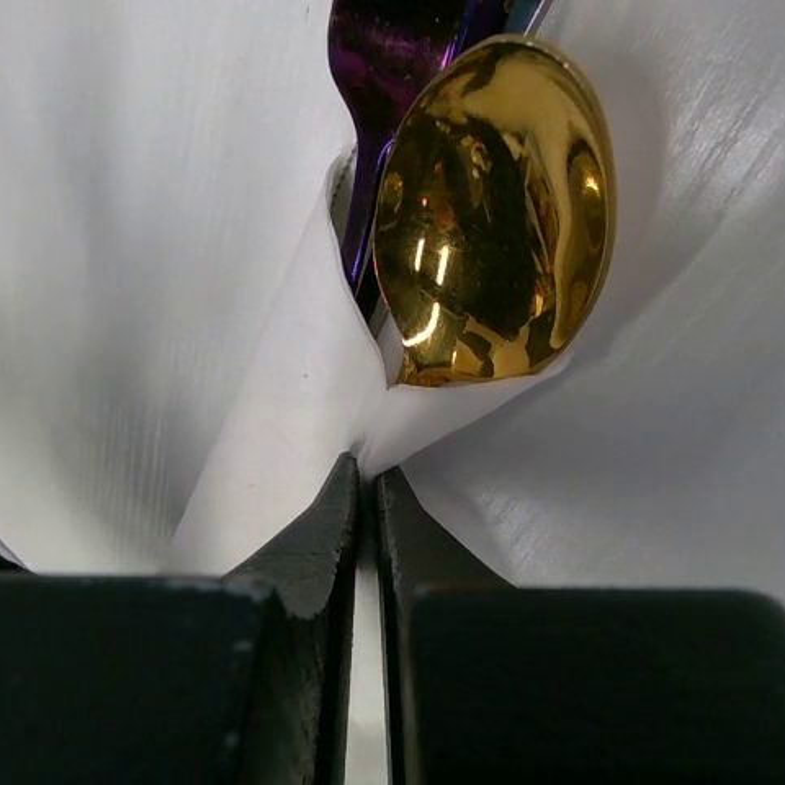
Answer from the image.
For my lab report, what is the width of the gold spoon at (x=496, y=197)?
3.8 centimeters
